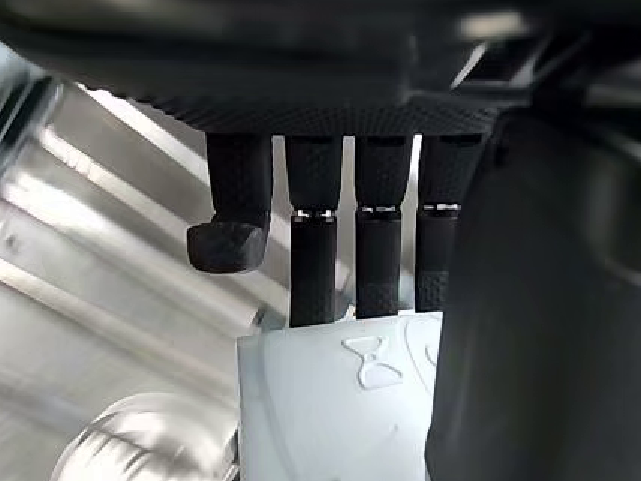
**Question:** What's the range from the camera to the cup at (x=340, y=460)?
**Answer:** Around 94mm

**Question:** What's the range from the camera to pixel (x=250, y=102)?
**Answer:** Around 69mm

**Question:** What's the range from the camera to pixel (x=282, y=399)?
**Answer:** Around 101mm

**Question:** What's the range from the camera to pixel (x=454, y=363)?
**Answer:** Around 63mm

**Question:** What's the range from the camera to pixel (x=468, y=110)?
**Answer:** Around 66mm

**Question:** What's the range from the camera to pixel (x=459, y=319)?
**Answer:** Around 62mm

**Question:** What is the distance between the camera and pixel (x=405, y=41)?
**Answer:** Around 50mm

